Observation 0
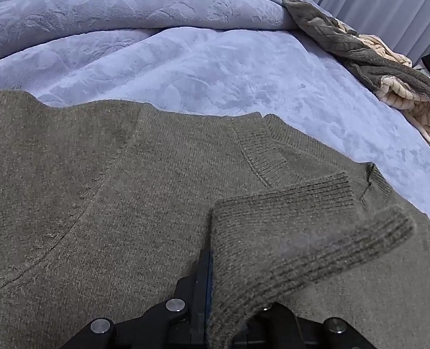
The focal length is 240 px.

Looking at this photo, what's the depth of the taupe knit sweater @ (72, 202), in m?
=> The taupe knit sweater @ (72, 202) sits about 0.121 m away.
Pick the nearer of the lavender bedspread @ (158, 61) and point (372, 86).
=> The lavender bedspread @ (158, 61) is closest.
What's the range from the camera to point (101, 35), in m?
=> Its depth is about 0.240 m.
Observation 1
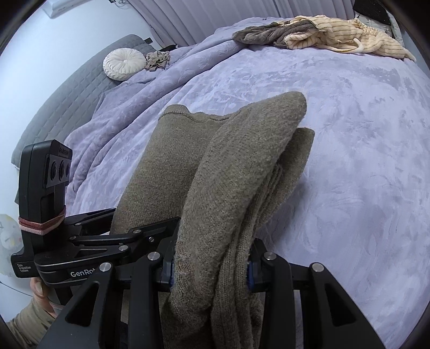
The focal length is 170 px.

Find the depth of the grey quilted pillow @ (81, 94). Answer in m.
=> I'd estimate 0.792 m.
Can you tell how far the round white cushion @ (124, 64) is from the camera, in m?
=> Depth: 0.907 m.
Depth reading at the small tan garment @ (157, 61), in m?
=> Depth: 0.899 m.
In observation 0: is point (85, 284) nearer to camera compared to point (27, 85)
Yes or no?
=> yes
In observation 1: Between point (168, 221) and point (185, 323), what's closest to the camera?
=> Pretty sure it's point (185, 323).
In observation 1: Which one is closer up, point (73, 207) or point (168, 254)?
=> Should be point (168, 254).
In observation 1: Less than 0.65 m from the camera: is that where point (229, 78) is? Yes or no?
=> yes
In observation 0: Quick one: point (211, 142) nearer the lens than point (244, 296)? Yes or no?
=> no
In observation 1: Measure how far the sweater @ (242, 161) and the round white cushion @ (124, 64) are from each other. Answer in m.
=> I get 1.405 m.
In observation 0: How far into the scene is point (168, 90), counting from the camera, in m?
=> The depth is 0.209 m.
